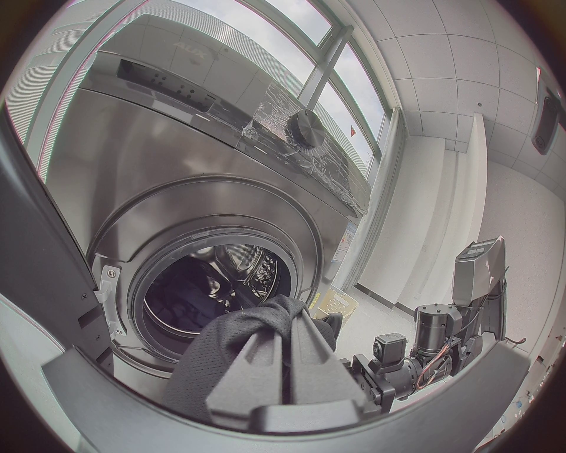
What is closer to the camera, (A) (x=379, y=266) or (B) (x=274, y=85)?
(B) (x=274, y=85)

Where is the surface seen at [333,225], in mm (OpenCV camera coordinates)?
(110, -1, 324)

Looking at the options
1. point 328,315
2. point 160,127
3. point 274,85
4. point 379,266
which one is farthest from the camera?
point 379,266

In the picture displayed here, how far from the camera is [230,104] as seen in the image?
0.435ft

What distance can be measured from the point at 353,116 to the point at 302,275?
5.956 feet

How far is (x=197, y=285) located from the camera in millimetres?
472

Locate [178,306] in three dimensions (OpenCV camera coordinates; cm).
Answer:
(-29.2, 22.4, 34.7)

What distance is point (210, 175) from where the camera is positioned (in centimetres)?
15.9

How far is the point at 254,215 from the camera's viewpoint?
221 mm

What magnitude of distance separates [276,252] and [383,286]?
2.394 meters

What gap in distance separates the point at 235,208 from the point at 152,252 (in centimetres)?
12.0

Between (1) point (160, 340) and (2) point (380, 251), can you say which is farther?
(2) point (380, 251)

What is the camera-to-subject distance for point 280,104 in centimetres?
17.3

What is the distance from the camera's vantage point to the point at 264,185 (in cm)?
20.5

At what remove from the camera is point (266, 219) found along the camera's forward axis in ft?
0.768

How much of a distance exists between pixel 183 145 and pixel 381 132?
105.82 inches

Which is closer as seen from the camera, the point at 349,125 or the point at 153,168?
the point at 153,168

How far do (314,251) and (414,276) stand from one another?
240.7 centimetres

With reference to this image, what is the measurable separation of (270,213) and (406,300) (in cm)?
263.1

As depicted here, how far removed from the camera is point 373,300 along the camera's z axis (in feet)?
6.253

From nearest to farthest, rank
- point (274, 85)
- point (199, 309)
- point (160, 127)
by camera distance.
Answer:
point (160, 127) → point (274, 85) → point (199, 309)

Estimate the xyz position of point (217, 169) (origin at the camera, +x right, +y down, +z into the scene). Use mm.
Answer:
(-74, -65, 162)

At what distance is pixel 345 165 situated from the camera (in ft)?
0.944
